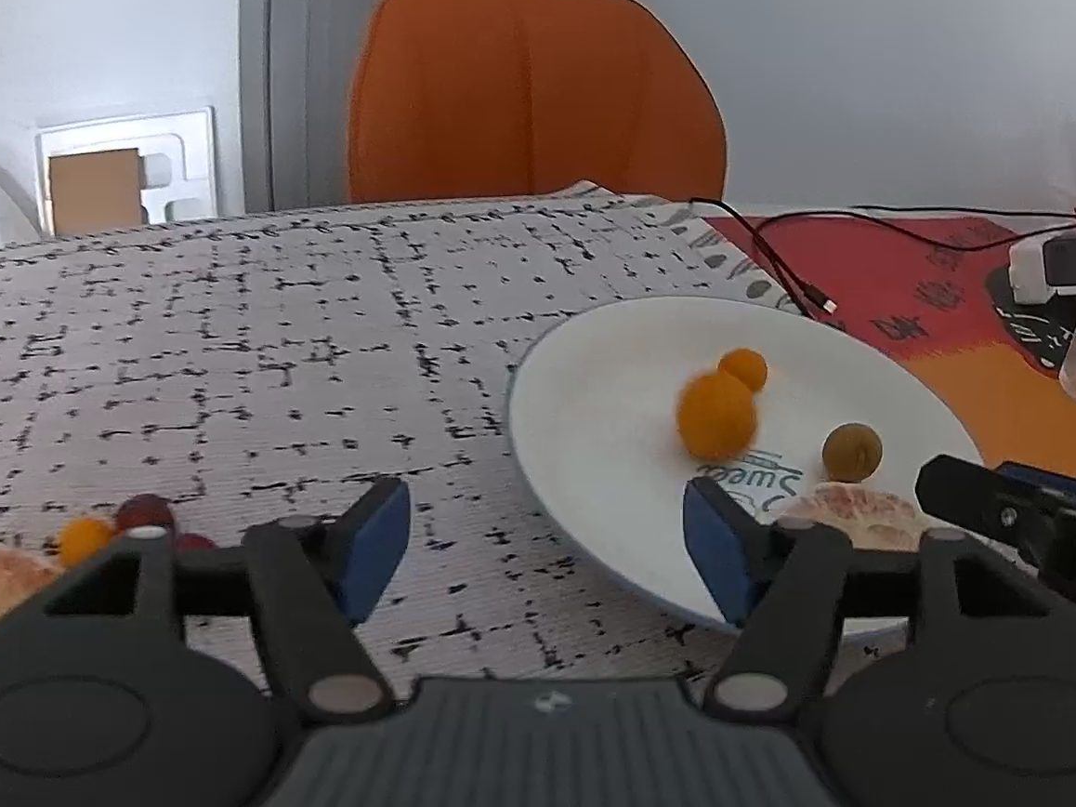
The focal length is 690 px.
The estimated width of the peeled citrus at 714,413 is 1.3 in.
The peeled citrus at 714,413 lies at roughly 10.8 in from the camera.
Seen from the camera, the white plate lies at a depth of 11.8 in.
